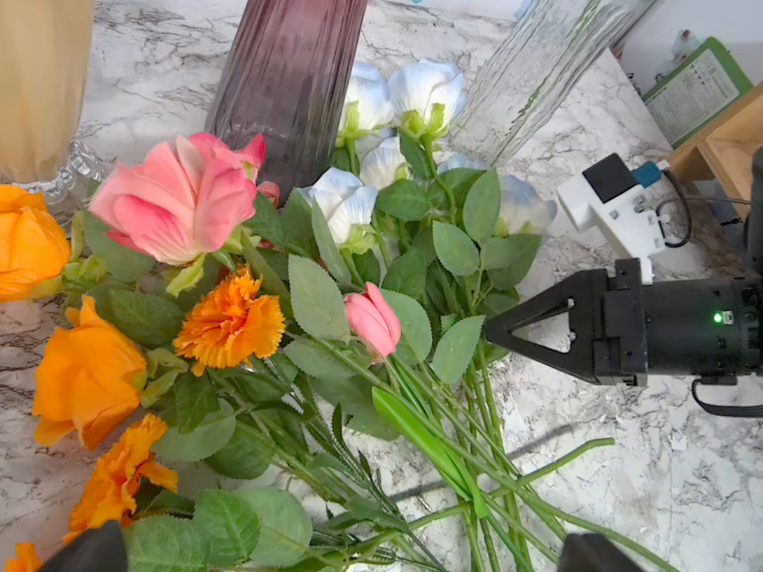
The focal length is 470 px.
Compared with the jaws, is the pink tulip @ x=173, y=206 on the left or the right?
Left

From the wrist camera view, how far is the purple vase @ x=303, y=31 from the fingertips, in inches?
Approx. 10 in

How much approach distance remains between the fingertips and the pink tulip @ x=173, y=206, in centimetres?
Approx. 16 cm

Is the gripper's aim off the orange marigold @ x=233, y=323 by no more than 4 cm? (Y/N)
N

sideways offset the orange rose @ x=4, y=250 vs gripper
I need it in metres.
0.19 m to the left

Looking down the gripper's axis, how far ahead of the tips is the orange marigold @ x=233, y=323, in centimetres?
Approx. 15 cm

